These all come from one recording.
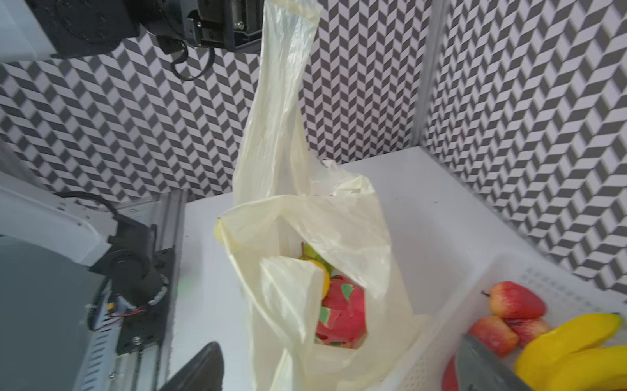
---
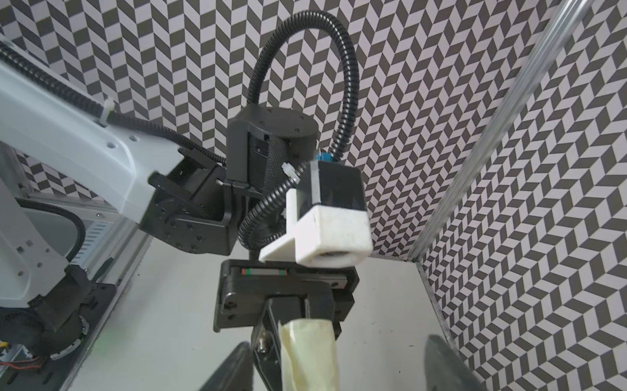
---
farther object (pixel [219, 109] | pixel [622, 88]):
pixel [219, 109]
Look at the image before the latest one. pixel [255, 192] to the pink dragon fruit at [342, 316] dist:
0.204 metres
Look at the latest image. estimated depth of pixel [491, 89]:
0.551 metres
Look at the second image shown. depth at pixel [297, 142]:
0.197 metres
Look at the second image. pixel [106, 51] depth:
0.511 metres
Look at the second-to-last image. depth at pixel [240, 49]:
0.274 metres
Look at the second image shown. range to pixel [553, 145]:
0.467 metres
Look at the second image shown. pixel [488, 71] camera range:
0.530 metres
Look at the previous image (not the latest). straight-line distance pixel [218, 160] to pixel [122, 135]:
0.218 metres
